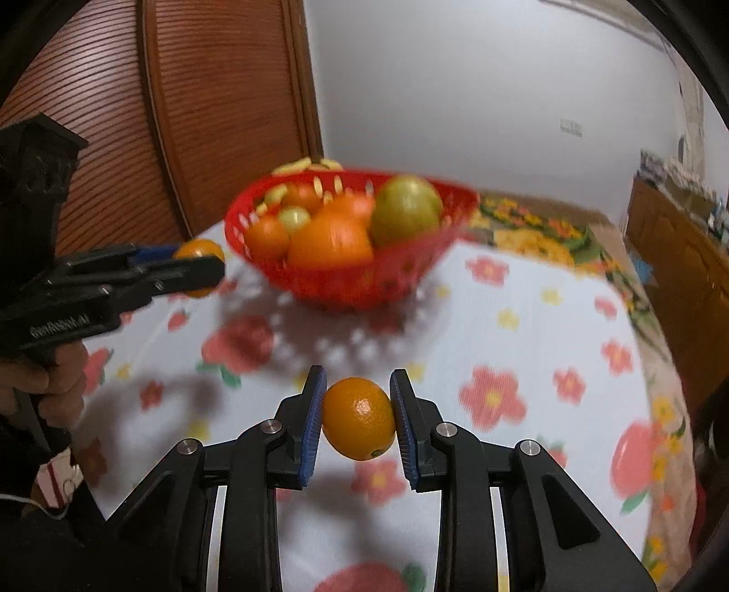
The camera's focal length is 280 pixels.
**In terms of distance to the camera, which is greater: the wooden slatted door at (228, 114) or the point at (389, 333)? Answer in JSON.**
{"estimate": "wooden slatted door at (228, 114)"}

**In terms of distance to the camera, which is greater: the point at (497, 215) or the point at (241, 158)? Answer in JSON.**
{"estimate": "point at (497, 215)"}

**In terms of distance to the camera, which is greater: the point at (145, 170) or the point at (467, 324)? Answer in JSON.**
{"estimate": "point at (145, 170)"}

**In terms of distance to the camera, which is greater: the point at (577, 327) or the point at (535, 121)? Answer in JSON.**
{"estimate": "point at (535, 121)"}

